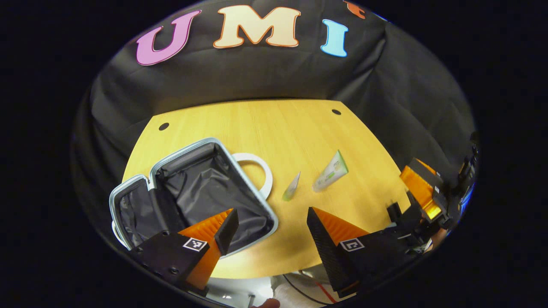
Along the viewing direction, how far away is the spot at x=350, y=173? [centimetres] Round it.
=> Roughly 42 centimetres from the viewpoint.
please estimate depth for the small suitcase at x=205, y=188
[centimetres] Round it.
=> Approximately 31 centimetres.
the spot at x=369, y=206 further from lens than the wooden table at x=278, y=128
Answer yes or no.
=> No.
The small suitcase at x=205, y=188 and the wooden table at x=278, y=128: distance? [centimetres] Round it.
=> Around 35 centimetres.
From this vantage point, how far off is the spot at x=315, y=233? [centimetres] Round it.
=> I'd say 11 centimetres.
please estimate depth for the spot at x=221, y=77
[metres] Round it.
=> About 0.45 metres from the camera.
